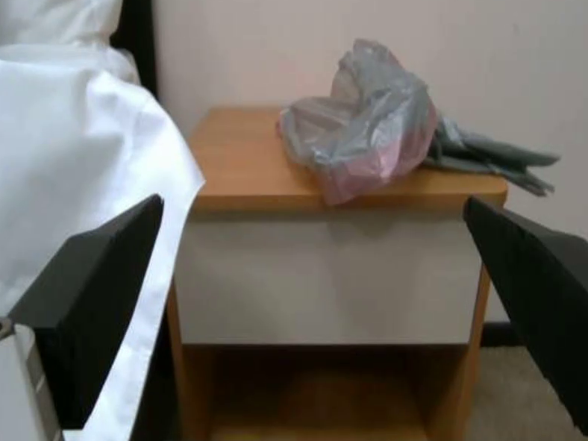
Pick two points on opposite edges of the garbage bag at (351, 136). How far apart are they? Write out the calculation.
Real span ≈ 14.5 cm
Edges: (314, 172), (416, 76)
Span in the image = √((416 − 314)² + (172 − 76)²) = 140 px
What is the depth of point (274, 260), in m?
0.415
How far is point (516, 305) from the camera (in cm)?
9.7
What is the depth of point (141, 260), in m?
0.103
